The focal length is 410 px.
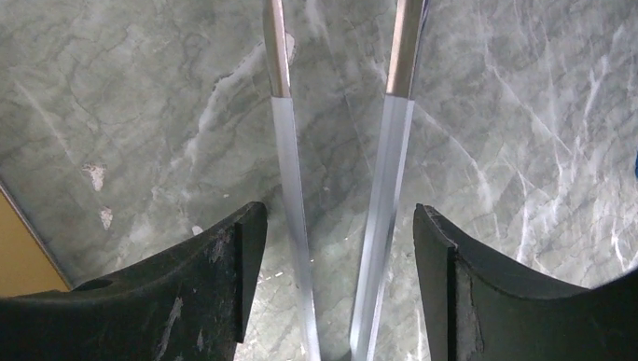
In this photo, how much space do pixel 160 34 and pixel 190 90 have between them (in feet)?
0.066

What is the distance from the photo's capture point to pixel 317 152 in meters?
0.155

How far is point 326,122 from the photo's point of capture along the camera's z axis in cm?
15.3

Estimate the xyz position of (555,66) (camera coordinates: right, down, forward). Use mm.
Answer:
(102, -49, 164)

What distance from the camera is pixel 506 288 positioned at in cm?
6.8

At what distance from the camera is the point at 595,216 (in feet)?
0.615

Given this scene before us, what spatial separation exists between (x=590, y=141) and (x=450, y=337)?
0.138 m

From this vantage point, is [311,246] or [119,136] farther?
[311,246]

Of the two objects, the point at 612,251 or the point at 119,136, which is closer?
the point at 119,136

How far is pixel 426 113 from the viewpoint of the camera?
159mm

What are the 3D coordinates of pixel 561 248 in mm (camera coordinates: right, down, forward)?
(119, 33, 188)

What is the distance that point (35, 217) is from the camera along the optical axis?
14.4 cm

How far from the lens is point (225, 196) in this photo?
0.154 meters

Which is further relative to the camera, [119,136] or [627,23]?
[627,23]

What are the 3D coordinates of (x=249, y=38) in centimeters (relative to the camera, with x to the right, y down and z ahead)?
(-2.4, -4.9, 14.1)

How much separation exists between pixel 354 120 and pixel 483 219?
0.247ft

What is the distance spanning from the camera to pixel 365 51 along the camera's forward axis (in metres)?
0.149

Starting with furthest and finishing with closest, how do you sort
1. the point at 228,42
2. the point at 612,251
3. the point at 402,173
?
the point at 612,251, the point at 402,173, the point at 228,42

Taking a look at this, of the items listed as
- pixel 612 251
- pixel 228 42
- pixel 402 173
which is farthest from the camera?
pixel 612 251

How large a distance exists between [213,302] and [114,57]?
8.9 centimetres

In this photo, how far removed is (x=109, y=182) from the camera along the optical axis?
0.477 ft

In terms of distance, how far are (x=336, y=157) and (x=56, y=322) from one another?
0.116 m
